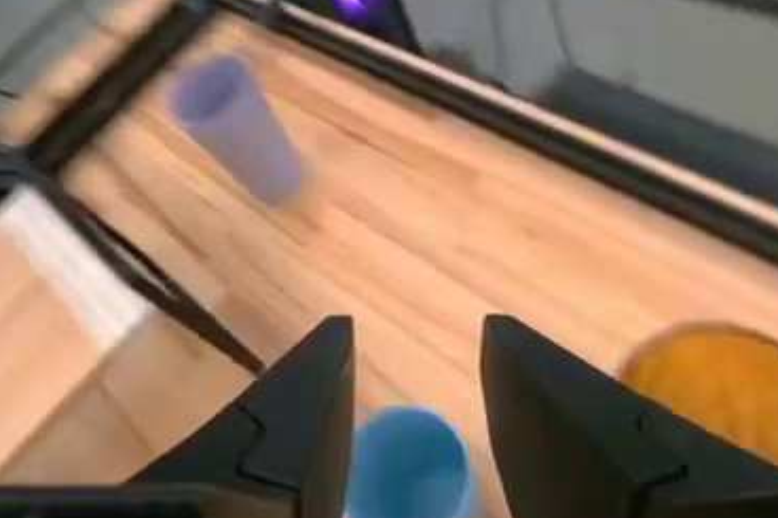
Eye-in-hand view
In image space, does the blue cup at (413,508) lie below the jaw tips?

Yes.

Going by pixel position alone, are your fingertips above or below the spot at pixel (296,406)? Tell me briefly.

In the image, the fingertips are above the spot at pixel (296,406).

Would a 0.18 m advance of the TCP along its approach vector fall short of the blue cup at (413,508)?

yes

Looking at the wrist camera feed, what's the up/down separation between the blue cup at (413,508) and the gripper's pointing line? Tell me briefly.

Approximately 0.282 m down.

